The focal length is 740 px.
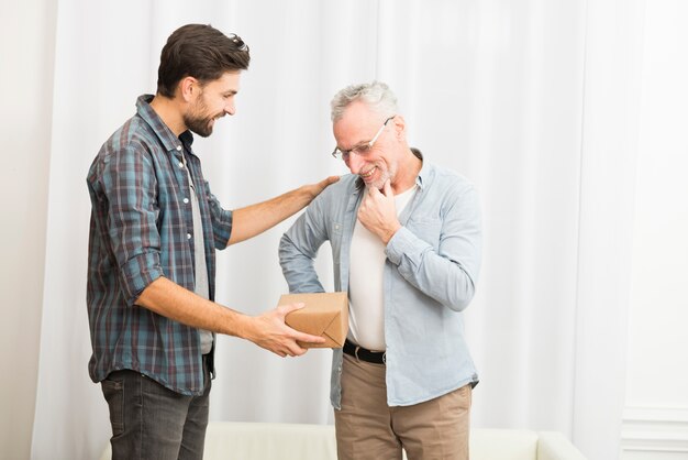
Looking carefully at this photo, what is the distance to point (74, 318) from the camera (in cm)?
262

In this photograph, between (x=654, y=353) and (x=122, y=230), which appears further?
(x=654, y=353)

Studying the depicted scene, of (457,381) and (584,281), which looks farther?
(584,281)

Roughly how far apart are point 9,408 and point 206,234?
51.1 inches

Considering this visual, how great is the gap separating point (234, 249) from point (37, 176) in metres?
0.75

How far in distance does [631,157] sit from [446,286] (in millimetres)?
1217

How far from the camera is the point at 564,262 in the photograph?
265 cm

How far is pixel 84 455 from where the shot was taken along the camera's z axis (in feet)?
8.71

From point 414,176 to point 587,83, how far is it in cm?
101

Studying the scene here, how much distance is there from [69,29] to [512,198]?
5.43 feet

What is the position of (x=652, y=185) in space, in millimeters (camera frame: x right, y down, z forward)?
(1127, -163, 2701)

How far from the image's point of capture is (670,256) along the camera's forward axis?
8.89 ft

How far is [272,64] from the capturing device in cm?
262

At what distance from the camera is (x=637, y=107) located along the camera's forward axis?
2.56 m

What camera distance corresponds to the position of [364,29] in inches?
103

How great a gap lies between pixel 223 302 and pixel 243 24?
0.99 meters

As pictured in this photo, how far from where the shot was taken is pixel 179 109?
1.79m

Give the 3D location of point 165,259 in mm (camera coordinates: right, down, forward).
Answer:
(-409, 67, 1691)

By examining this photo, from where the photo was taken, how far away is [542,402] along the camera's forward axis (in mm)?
2699

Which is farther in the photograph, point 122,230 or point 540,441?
point 540,441

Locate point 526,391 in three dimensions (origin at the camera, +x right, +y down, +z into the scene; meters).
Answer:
(0.67, 0.59, 2.69)
